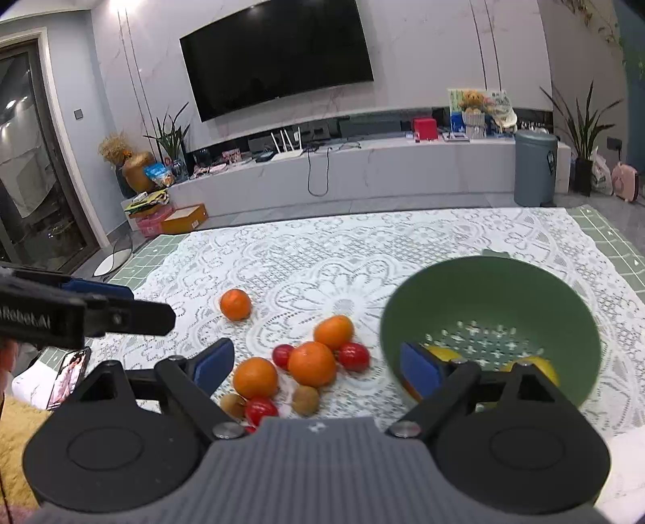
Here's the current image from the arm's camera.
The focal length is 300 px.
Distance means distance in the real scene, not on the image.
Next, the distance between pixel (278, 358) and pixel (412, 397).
Approximately 0.17 metres
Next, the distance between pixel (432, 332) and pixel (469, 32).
Approximately 1.91 metres
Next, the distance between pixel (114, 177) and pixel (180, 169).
Approximately 0.91 metres
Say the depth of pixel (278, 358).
Approximately 0.31 metres
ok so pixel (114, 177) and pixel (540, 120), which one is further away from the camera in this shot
Pixel (114, 177)
